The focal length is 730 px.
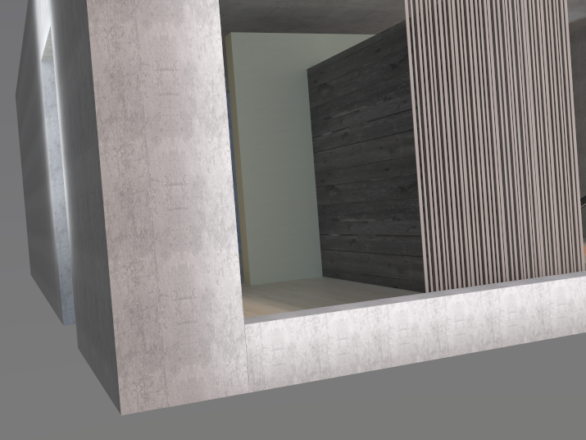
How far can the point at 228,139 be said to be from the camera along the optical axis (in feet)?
10.7

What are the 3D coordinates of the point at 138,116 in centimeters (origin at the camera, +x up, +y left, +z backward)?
(44, 66, -312)

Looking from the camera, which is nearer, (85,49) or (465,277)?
(85,49)

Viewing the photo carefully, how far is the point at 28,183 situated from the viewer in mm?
9721

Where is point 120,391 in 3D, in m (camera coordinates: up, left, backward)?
(-0.72, 0.73, -3.08)

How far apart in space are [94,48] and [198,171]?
0.68 metres

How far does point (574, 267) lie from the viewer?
169 inches

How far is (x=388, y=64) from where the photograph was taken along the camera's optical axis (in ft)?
19.6

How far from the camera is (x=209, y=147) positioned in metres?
3.23

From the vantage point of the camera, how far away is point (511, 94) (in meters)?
4.12

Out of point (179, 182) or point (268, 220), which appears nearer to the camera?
point (179, 182)

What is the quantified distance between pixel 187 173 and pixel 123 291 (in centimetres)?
58

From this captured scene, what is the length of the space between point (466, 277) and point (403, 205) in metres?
1.96

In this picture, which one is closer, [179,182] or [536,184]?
[179,182]

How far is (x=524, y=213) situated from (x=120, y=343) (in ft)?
7.80

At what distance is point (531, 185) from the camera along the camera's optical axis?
4213 mm

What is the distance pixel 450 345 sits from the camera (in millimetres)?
3711

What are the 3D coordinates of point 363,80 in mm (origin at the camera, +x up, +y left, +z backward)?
(1222, -620, -6394)

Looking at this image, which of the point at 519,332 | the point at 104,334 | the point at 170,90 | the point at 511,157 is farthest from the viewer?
the point at 511,157

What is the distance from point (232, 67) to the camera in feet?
23.7

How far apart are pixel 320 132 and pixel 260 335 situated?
4.24m

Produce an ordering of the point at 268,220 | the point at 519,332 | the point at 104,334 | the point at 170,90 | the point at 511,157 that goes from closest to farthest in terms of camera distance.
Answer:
the point at 170,90 < the point at 104,334 < the point at 519,332 < the point at 511,157 < the point at 268,220

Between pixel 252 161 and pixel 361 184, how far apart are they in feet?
4.10
